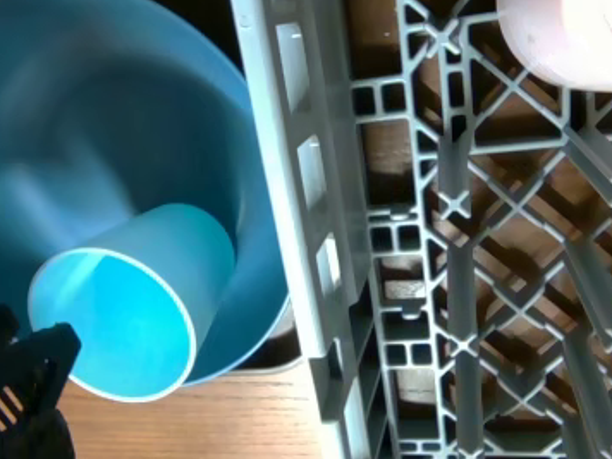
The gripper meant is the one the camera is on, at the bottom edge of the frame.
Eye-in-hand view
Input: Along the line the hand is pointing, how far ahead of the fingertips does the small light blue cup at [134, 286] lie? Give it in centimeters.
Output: 17.5 cm
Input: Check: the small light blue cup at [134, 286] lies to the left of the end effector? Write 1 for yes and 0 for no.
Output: 1
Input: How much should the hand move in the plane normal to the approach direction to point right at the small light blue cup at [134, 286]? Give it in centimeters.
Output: 9.9 cm to the left and 6.2 cm down
